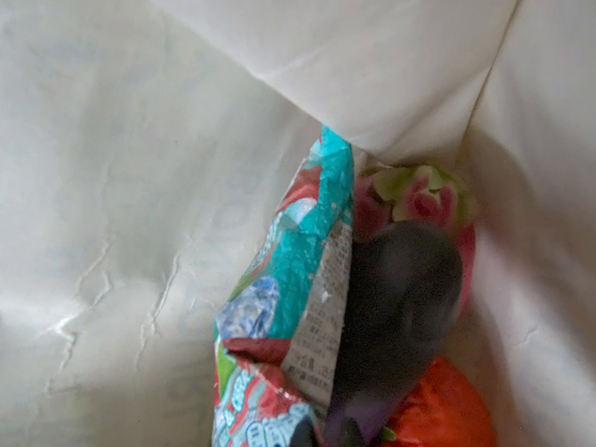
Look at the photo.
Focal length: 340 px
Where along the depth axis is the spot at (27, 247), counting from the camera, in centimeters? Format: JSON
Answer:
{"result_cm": 12.0}
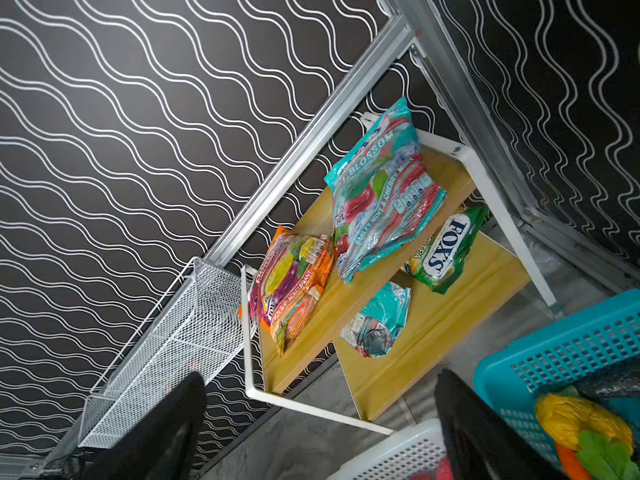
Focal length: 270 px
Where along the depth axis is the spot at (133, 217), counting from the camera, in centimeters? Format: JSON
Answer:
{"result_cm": 43.2}
